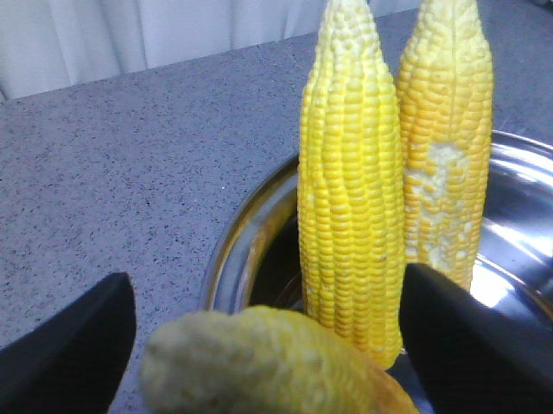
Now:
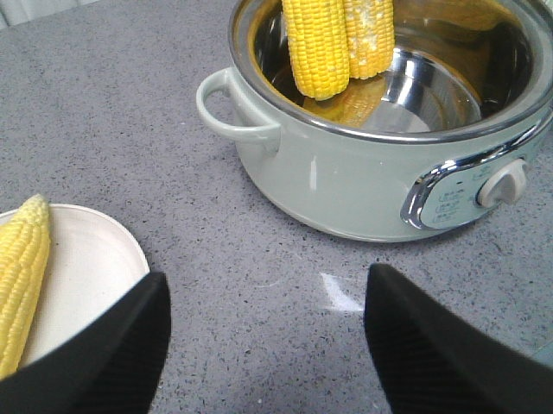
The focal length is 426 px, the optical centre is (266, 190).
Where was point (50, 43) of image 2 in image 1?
out of view
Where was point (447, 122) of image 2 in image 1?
out of view
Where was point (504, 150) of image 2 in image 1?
out of view
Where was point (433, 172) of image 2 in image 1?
out of view
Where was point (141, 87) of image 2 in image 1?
[66, 257]
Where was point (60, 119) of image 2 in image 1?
out of view
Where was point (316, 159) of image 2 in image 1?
out of view
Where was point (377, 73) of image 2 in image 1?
hidden
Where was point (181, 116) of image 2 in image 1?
hidden
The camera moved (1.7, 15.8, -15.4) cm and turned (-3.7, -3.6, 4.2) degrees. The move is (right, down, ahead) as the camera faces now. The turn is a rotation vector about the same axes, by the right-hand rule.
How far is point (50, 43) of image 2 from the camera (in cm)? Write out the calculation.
Same point in image 1: out of view, so can't triangulate
Depth ≈ 55.1 cm
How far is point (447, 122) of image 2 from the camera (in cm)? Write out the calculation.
Same point in image 1: out of view, so can't triangulate
Depth ≈ 38.0 cm
